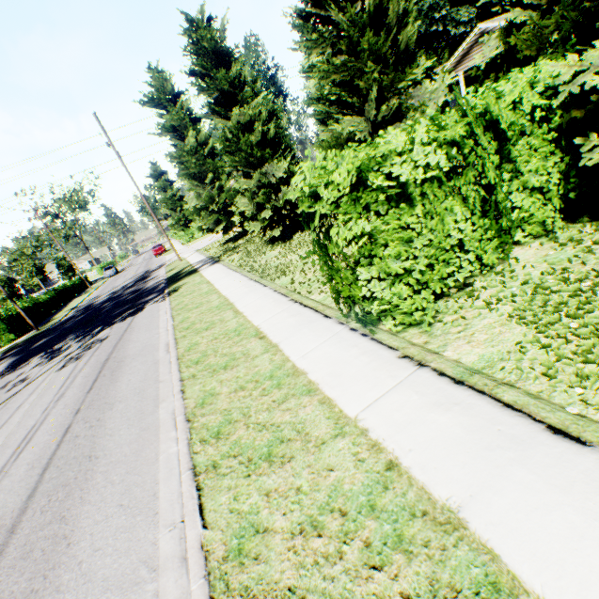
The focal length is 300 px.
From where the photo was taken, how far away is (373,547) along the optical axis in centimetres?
235

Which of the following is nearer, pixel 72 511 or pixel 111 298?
pixel 72 511

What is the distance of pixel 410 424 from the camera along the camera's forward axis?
3.17 metres

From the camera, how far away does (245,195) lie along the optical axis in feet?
42.8

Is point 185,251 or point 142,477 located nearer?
point 142,477

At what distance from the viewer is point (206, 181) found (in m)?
21.1

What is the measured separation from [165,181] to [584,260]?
161ft

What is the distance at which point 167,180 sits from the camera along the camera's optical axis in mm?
44336

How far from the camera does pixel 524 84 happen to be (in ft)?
14.4

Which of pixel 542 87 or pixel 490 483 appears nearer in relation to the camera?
pixel 490 483

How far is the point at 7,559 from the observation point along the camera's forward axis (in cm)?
392

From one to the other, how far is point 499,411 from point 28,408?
11592mm

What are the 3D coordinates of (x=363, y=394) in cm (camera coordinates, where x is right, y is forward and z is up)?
(81, 382, -120)

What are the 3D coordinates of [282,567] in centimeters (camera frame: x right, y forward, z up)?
(-14, 248, -221)

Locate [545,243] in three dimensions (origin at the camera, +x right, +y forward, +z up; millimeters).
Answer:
(4421, 5409, 1014)

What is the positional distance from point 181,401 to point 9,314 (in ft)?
95.8

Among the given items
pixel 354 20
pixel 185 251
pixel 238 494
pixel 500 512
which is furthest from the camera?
pixel 185 251

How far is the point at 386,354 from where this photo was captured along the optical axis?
14.2 feet

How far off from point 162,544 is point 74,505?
82.1 inches

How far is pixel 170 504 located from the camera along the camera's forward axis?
3660mm

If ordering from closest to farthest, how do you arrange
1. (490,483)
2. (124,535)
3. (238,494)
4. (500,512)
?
(500,512)
(490,483)
(238,494)
(124,535)

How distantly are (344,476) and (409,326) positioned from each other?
265 cm

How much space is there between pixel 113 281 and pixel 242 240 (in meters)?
24.9
